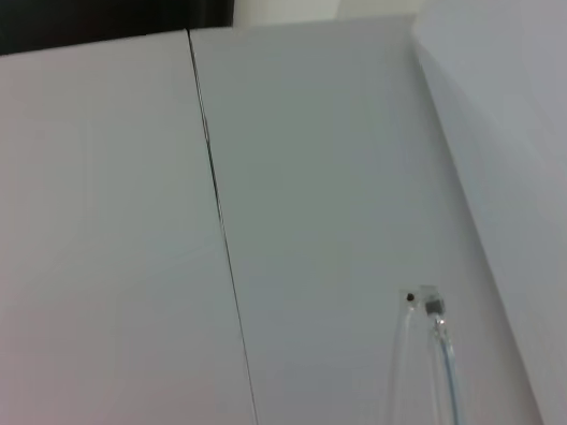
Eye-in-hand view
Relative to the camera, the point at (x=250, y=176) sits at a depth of 35in.
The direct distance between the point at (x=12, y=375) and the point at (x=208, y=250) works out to 12in.
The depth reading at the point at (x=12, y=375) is 33in.
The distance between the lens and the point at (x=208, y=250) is 35in.
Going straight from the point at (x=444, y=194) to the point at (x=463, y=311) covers 6in.
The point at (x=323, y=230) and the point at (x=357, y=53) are 10in apart.
